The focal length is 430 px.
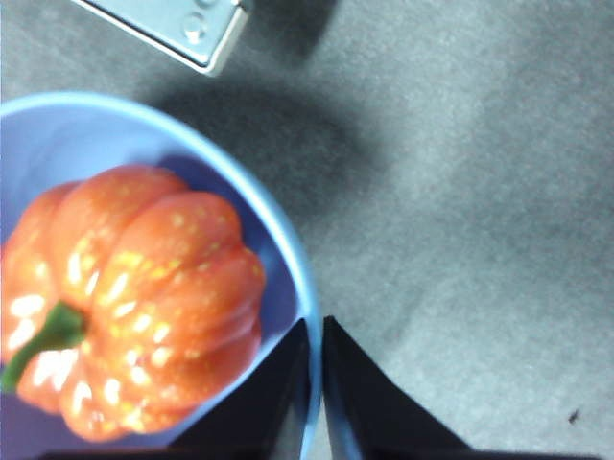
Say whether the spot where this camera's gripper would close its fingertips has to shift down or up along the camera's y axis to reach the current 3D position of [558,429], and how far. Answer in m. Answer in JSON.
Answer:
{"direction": "down", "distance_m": 0.041}

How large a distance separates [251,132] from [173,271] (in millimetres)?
67

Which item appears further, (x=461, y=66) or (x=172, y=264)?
(x=461, y=66)

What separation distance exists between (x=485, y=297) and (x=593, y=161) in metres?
0.06

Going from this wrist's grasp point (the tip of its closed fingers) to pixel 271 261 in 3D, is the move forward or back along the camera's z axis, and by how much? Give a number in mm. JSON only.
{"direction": "forward", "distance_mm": 22}

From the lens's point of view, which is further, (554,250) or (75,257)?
(554,250)

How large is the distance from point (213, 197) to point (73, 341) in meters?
0.05

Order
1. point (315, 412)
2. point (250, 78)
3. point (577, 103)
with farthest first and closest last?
point (250, 78), point (577, 103), point (315, 412)

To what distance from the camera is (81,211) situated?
114 millimetres

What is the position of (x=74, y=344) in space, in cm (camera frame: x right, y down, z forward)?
(-6.3, 3.0, 11.4)

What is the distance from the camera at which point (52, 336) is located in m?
0.11

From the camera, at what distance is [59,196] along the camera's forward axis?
123 mm

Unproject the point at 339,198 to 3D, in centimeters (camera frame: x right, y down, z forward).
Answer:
(0.9, -1.1, 15.6)

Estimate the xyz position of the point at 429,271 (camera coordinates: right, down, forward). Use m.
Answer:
(0.041, 0.015, 0.153)

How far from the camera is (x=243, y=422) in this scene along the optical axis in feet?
0.24

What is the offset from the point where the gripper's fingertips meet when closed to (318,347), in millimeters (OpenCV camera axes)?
(0, -1, -20)

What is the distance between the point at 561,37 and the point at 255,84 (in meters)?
0.10

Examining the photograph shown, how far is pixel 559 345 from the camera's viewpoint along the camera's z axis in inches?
5.83

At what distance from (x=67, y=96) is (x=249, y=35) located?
0.07m

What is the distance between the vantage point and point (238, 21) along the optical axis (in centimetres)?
11.5

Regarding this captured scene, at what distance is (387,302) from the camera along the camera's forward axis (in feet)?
0.52

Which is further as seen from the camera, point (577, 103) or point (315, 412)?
point (577, 103)

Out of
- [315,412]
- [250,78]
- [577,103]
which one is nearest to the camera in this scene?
[315,412]

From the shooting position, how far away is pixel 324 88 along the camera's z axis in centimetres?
15.1

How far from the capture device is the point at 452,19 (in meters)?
0.14

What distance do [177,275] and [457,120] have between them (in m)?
0.10

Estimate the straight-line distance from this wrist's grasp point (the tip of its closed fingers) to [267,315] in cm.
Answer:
3.1
